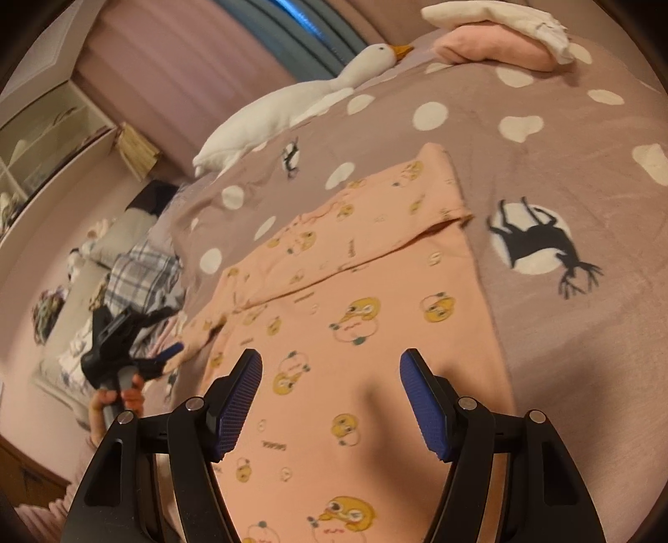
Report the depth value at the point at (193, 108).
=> 109.0 centimetres
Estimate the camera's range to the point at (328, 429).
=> 17.1 centimetres
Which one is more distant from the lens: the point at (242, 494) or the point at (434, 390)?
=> The point at (242, 494)
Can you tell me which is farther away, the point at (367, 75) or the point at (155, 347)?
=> The point at (367, 75)
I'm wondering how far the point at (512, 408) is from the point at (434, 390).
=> 7.0 centimetres
